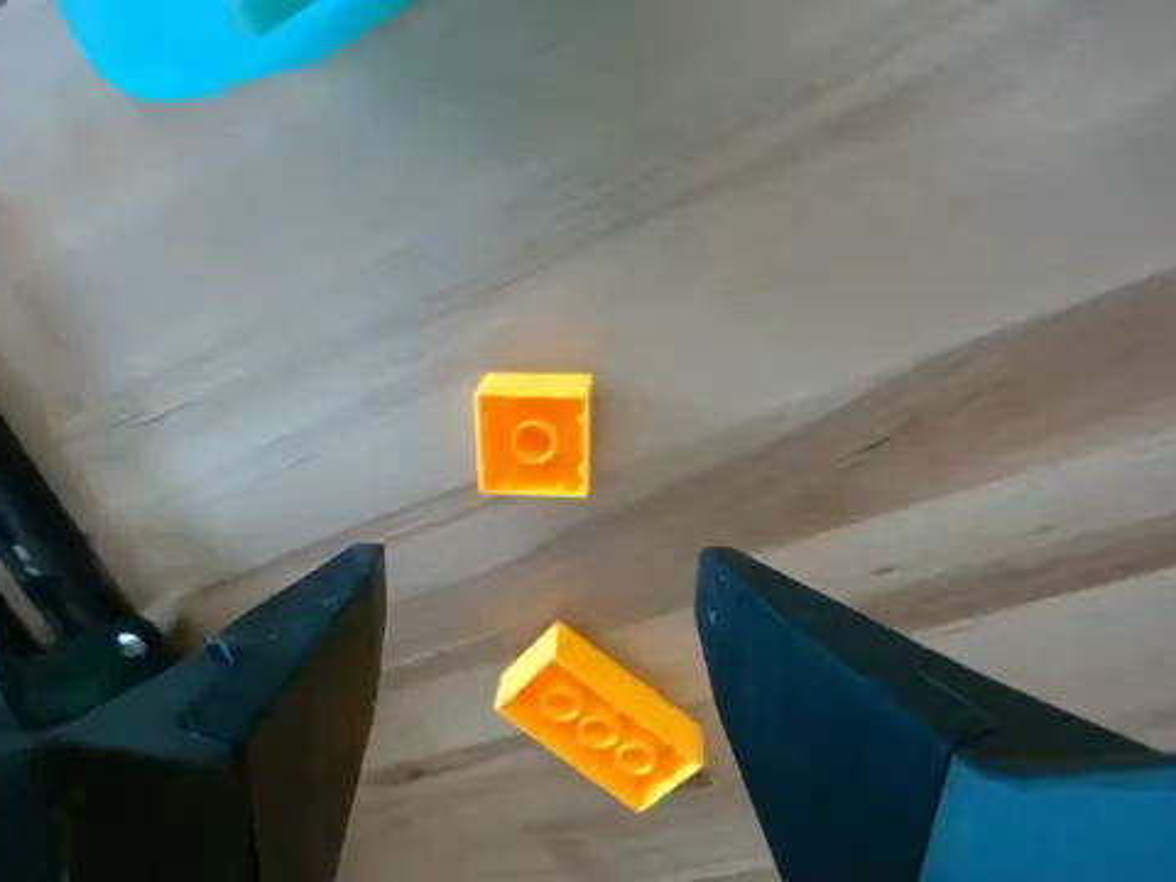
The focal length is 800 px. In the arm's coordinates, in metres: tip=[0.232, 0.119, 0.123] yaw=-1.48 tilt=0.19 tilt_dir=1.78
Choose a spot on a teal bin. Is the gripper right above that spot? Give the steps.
Teal bin: pixel (175, 50)
Going straight down, the gripper lands at: (608, 346)
Offset right in the image ≈ -0.095 m
Offset up in the image ≈ 0.076 m
Image right, in the arm's axes = (cos(yaw), sin(yaw)) = (cos(-1.48), sin(-1.48)) = (0.091, -0.996)
Image up, in the arm's axes = (-sin(yaw), cos(yaw)) = (0.996, 0.091)
Move = offset right · image right + offset up · image up = -0.095 · (0.091, -0.996) + 0.076 · (0.996, 0.091) = (0.067, 0.102) m
Goal = tip + move = (0.232, 0.119) + (0.067, 0.102) = (0.299, 0.221) m
Length of the move = √(0.067² + 0.102²) = 0.122 m
Lined up (within 0.02 m)? 0.122 ≥ 0.02, so no
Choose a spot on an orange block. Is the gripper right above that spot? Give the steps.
Orange block: pixel (572, 699)
Going straight down, the gripper lands at: (608, 346)
Offset right in the image ≈ -0.005 m
Offset up in the image ≈ -0.116 m
Image right, in the arm's axes = (cos(yaw), sin(yaw)) = (cos(-1.48), sin(-1.48)) = (0.091, -0.996)
Image up, in the arm's axes = (-sin(yaw), cos(yaw)) = (0.996, 0.091)
Move = offset right · image right + offset up · image up = -0.005 · (0.091, -0.996) + (-0.116) · (0.996, 0.091) = (-0.116, -0.006) m
Goal = tip + move = (0.232, 0.119) + (-0.116, -0.006) = (0.116, 0.113) m
Length of the move = √((-0.116)² + (-0.006)²) = 0.116 m
Lined up (within 0.02 m)? 0.116 ≥ 0.02, so no
